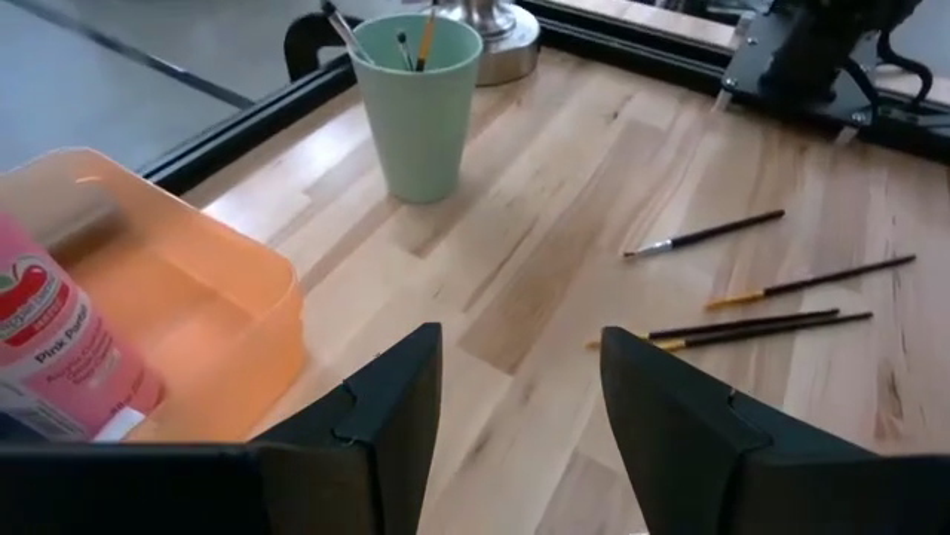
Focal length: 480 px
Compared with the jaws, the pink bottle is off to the left.
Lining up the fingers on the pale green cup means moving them 5 cm to the left and 5 cm up.
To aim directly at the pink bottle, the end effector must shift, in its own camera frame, down.
